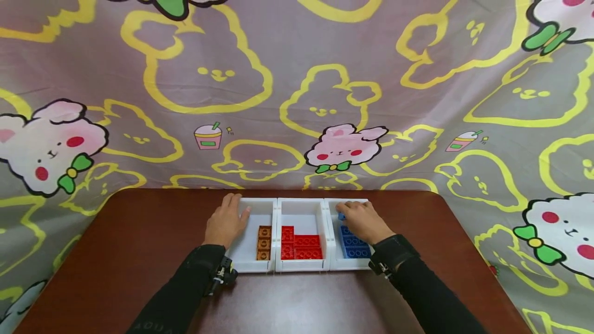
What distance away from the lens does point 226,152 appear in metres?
0.52

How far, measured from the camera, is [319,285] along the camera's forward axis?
0.50 m

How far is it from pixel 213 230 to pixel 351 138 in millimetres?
380

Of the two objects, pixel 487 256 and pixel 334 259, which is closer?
pixel 334 259

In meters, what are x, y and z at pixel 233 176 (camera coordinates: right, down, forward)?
(-0.185, 0.027, 0.607)

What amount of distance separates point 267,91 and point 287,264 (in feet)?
1.31

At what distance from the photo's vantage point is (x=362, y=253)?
536mm

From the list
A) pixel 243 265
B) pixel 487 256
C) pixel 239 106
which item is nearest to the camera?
pixel 239 106

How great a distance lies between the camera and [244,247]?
0.53 meters

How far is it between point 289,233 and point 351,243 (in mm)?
158

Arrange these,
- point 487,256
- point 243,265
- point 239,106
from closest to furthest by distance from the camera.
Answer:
1. point 239,106
2. point 243,265
3. point 487,256

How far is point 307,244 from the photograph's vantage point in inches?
21.61

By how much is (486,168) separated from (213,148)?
670mm

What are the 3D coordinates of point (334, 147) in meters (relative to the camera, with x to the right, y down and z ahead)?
(0.084, -0.054, 0.553)

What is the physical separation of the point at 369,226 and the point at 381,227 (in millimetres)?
24

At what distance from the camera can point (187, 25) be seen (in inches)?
12.30

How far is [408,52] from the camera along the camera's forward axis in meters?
0.37

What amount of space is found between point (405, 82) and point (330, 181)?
36.3cm

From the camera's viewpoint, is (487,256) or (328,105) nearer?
(328,105)

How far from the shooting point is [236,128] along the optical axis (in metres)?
0.47

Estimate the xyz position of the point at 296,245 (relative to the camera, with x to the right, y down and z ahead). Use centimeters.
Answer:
(-1.1, 21.0, 54.1)

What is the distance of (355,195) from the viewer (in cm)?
77.3
